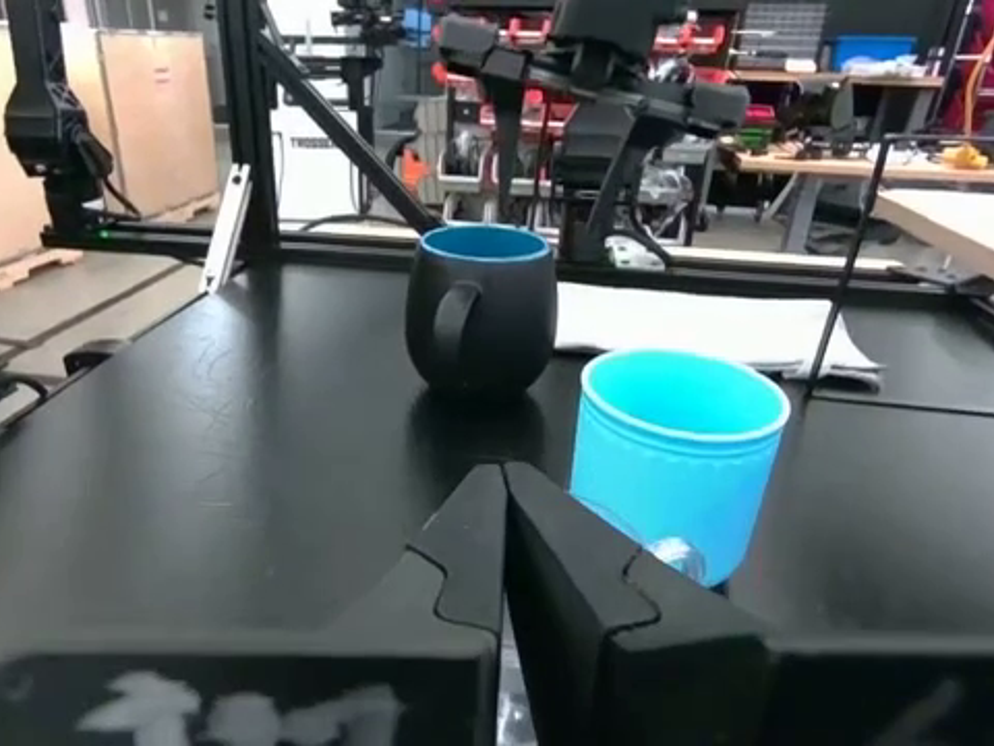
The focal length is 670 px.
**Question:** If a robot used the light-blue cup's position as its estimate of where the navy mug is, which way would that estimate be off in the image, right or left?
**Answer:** Right

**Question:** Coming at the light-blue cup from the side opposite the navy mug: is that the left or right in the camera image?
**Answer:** Right

